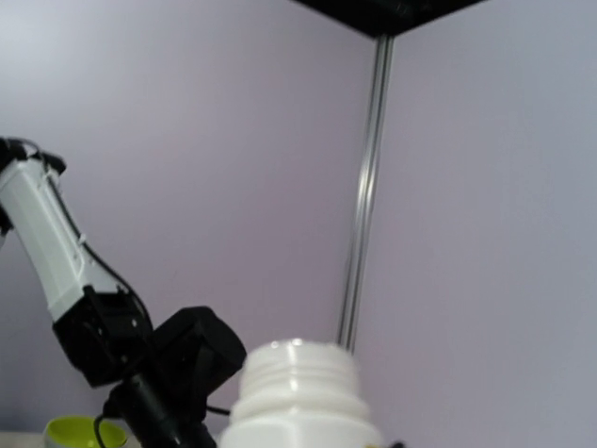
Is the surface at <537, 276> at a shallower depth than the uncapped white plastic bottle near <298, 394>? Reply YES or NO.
NO
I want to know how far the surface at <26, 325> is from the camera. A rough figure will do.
~748 millimeters
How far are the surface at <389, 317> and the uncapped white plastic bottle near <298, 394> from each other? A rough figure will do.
~946 millimeters
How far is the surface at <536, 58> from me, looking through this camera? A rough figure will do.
~767 millimeters
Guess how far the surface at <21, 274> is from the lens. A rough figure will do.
~744 millimeters
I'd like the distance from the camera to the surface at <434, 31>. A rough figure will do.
~1001 millimeters
